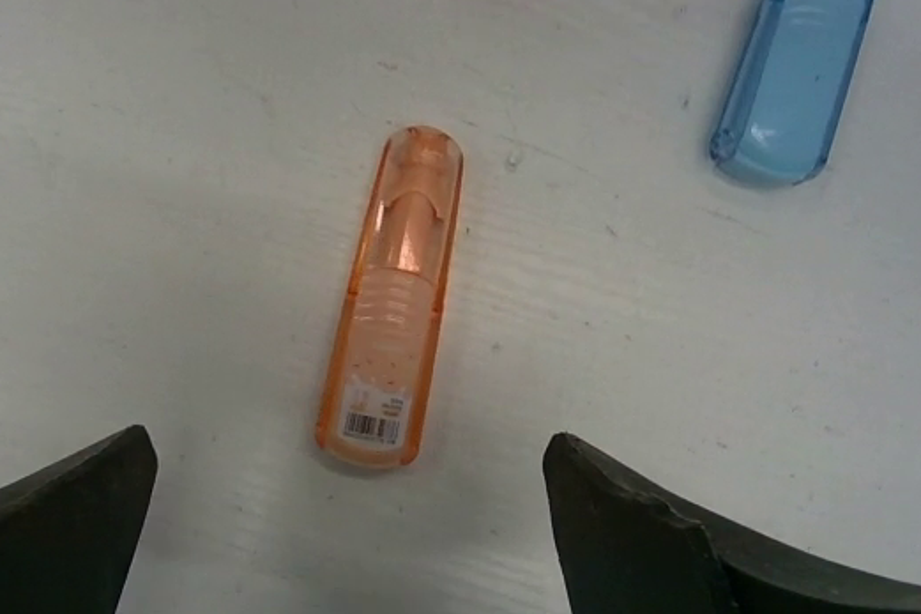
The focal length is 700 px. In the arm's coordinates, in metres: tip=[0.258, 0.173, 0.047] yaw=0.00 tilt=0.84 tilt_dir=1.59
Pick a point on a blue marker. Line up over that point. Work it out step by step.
Blue marker: at (801, 53)
Going straight down, the gripper lands at: (352, 437)
Offset right in the picture ~ 0.107 m
Offset up in the picture ~ 0.094 m
Picture right, in the arm's axes = (cos(yaw), sin(yaw)) = (cos(0.00), sin(0.00)) = (1.000, 0.000)
Picture up, in the arm's axes = (-sin(yaw), cos(yaw)) = (0.000, 1.000)
Move = offset right * picture right + offset up * picture up = 0.107 * (1.000, 0.000) + 0.094 * (0.000, 1.000) = (0.107, 0.094) m
New position = tip + move = (0.258, 0.173) + (0.107, 0.094) = (0.365, 0.267) m
Distance to move = sqrt(0.107**2 + 0.094**2) = 0.142 m
Already lined up (within 0.02 m)? 0.142 >= 0.02, so no
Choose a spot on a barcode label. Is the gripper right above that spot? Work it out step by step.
Barcode label: at (372, 425)
Going straight down, the gripper lands at: (352, 437)
Offset right in the picture ~ 0.004 m
Offset up in the picture ~ 0.003 m
Picture right, in the arm's axes = (cos(yaw), sin(yaw)) = (cos(0.00), sin(0.00)) = (1.000, 0.000)
Picture up, in the arm's axes = (-sin(yaw), cos(yaw)) = (0.000, 1.000)
Move = offset right * picture right + offset up * picture up = 0.004 * (1.000, 0.000) + 0.003 * (0.000, 1.000) = (0.004, 0.003) m
New position = tip + move = (0.258, 0.173) + (0.004, 0.003) = (0.262, 0.176) m
Distance to move = sqrt(0.004**2 + 0.003**2) = 0.005 m
Lined up (within 0.02 m)? 0.005 < 0.02, so yes
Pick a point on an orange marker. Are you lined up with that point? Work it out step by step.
Orange marker: at (393, 301)
Going straight down, the gripper lands at: (352, 437)
Offset right in the picture ~ 0.009 m
Offset up in the picture ~ 0.033 m
Picture right, in the arm's axes = (cos(yaw), sin(yaw)) = (cos(0.00), sin(0.00)) = (1.000, 0.000)
Picture up, in the arm's axes = (-sin(yaw), cos(yaw)) = (0.000, 1.000)
Move = offset right * picture right + offset up * picture up = 0.009 * (1.000, 0.000) + 0.033 * (0.000, 1.000) = (0.009, 0.033) m
New position = tip + move = (0.258, 0.173) + (0.009, 0.033) = (0.267, 0.206) m
Distance to move = sqrt(0.009**2 + 0.033**2) = 0.034 m
Lined up (within 0.02 m)? 0.034 >= 0.02, so no
